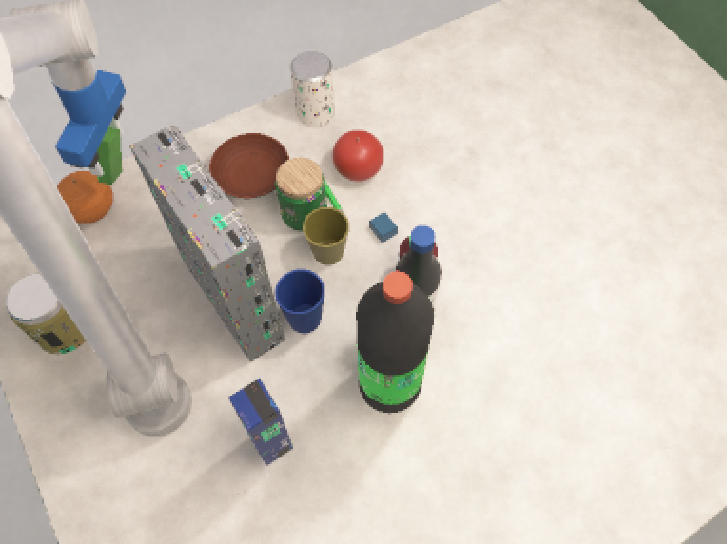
| camera depth of the jar @ (299, 191) (centimetres) | 104.1 |
| camera depth of the can @ (313, 88) (centimetres) | 113.5 |
| camera depth of the bowl @ (248, 164) (centimetres) | 118.8 |
| camera depth of the cup @ (326, 233) (centimetres) | 111.1 |
| camera depth of the point at (345, 360) (centimetres) | 104.0 |
